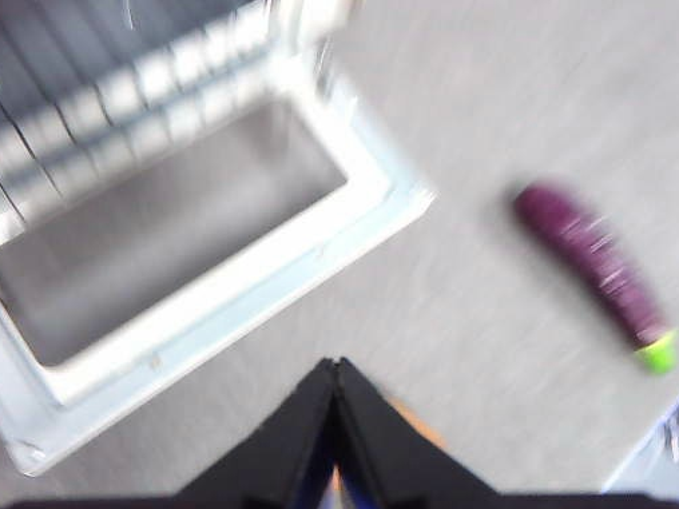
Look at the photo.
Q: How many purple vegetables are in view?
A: One
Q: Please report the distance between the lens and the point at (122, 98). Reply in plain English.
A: Estimated at 38.8 cm.
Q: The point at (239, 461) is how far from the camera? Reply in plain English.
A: 8.7 cm or so.
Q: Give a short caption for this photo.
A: A blurry wrist-camera view of a white rack-like object and a purple item with a green end on a grey surface.
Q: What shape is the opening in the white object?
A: It is a long rectangle with slightly rounded corners.
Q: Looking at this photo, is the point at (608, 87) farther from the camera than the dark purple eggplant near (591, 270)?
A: yes
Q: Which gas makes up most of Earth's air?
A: Nitrogen
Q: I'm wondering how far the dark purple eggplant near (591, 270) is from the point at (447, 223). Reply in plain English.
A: They're about 11.2 cm apart.
